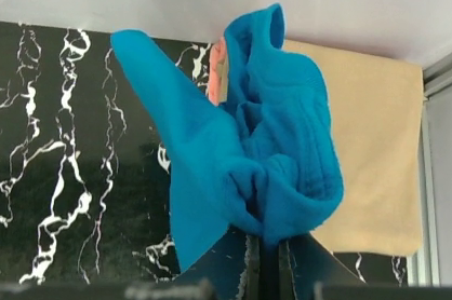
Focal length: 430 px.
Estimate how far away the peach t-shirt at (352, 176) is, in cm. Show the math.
Actual size: about 21.6 cm
Edges: (351, 252), (355, 52)
Apparent size = sqrt((355 - 351)^2 + (252 - 52)^2) = 200 px
Depth = focal length * actual size / apparent size = 430 * 21.6 / 200 = 46.4 cm
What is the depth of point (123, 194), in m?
0.43
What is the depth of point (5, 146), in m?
0.41
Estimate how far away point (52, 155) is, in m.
0.42
